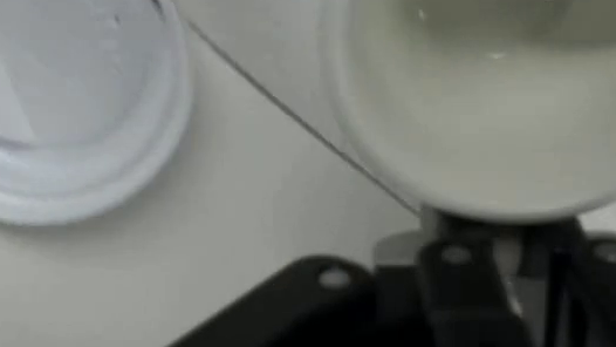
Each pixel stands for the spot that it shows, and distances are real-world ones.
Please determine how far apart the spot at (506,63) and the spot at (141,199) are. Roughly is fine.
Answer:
13 cm
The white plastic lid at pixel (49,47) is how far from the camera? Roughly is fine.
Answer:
24 cm
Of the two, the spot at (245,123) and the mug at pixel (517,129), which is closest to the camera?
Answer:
The mug at pixel (517,129)
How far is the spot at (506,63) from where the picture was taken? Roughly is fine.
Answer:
17 cm
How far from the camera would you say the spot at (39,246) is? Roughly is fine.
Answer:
27 cm
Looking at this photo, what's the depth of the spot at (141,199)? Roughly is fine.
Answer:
26 cm
